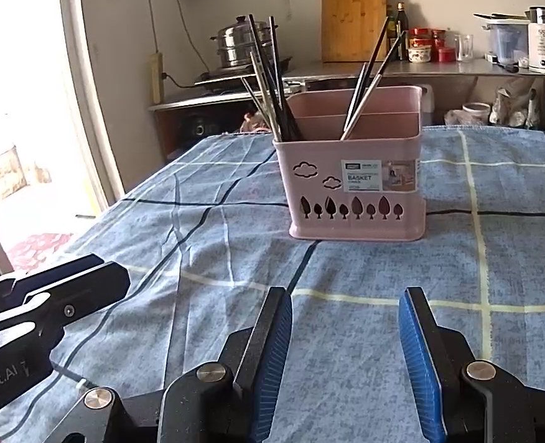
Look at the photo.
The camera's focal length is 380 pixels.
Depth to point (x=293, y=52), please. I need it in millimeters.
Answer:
1770mm
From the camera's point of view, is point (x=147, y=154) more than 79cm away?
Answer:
yes
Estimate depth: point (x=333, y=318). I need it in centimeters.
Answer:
30.1cm
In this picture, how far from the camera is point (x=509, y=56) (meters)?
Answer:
1.192m
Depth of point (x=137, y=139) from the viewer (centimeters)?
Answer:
163.7cm
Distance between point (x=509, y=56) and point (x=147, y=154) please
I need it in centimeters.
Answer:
162.6cm
